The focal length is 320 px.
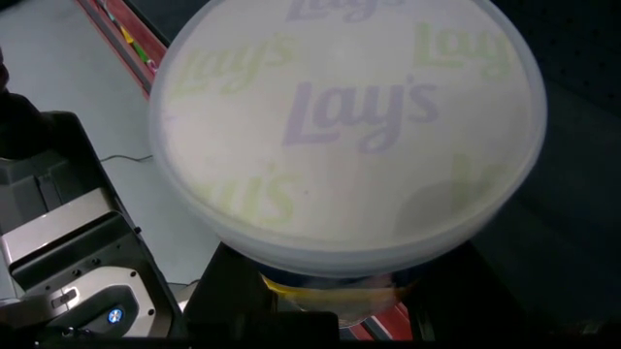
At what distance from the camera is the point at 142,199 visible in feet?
4.364

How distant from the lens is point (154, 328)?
39.1 centimetres

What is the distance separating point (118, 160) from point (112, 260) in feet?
3.720

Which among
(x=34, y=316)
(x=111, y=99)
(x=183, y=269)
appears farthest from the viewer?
(x=111, y=99)

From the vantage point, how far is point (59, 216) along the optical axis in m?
0.465

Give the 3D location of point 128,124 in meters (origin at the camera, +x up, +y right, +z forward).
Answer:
(0.236, -0.835, 1.462)

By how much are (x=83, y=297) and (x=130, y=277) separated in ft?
0.223

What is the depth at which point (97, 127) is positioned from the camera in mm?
1472

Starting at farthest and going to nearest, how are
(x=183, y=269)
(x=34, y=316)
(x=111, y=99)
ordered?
(x=111, y=99) → (x=183, y=269) → (x=34, y=316)

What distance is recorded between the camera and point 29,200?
47.5cm

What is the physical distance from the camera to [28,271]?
0.430 meters

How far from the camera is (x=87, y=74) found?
1629 mm

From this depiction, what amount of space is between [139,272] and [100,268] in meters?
0.064

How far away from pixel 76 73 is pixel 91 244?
161.1 cm

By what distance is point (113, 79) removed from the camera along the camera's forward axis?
5.238 ft

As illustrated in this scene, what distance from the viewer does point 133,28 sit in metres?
0.467

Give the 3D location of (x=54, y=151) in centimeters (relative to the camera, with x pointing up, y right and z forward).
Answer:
(4.0, -42.0, 52.0)

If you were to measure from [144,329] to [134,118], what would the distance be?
132.7 cm

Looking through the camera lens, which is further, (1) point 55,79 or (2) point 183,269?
(1) point 55,79

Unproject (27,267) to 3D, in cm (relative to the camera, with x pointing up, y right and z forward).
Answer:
(-12.4, -38.3, 43.0)

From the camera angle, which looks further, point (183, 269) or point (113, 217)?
point (183, 269)

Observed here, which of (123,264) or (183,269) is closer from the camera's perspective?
(123,264)

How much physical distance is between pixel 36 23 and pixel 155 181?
140.3 cm
